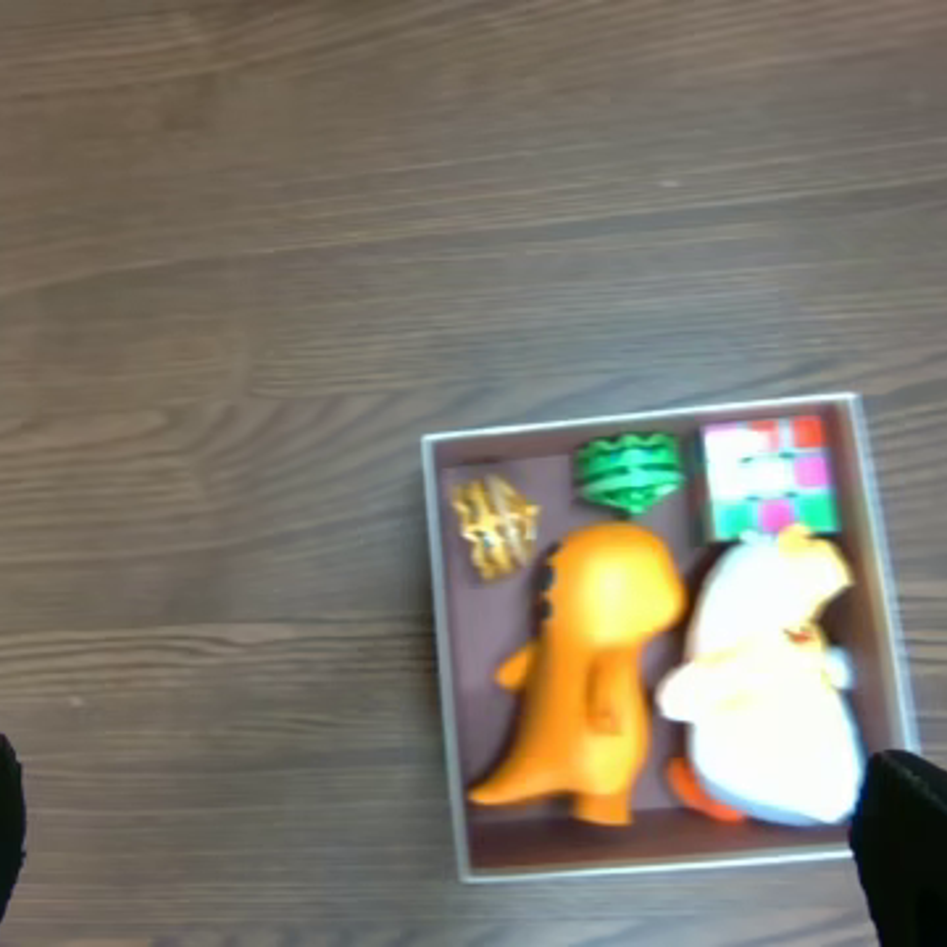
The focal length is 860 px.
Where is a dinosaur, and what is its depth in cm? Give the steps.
Location: (577, 672)
Edges: (552, 795), (620, 522)
Size in pixels = √((620 − 552)² + (795 − 522)²) = 281 px
Actual size ≈ 12.8 cm
Distance from the camera = focal length × actual size / size in pixels = 860 × 12.8 / 281 = 39.2 cm
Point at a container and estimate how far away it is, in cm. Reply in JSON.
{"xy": [485, 624], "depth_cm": 45.6}
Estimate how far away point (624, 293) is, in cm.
47.6
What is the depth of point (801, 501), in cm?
39.6
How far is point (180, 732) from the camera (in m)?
0.460
